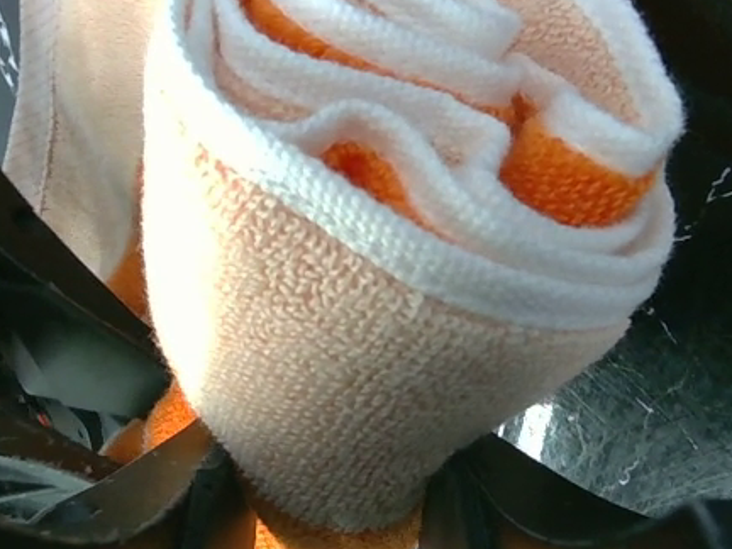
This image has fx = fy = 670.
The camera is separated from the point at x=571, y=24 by 3.6 inches.
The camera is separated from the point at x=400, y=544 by 4.4 inches.
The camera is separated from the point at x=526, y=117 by 3.5 inches.
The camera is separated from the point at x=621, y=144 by 3.2 inches.
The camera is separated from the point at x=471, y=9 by 3.5 inches.
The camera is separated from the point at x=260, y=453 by 3.7 inches.
